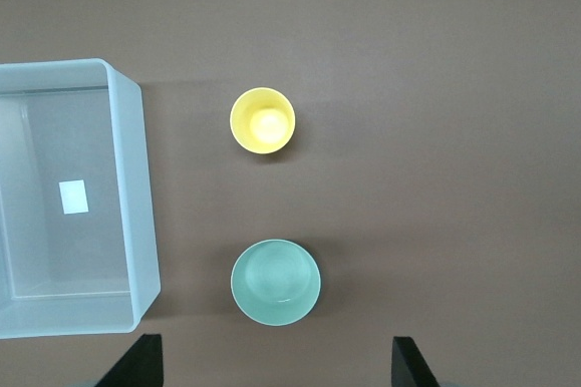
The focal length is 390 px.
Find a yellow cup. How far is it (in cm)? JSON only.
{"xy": [262, 116], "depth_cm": 53.9}
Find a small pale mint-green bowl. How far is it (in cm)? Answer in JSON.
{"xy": [275, 274], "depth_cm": 56.4}
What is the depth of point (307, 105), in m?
0.54
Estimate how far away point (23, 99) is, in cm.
53.5
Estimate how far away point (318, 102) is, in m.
0.54
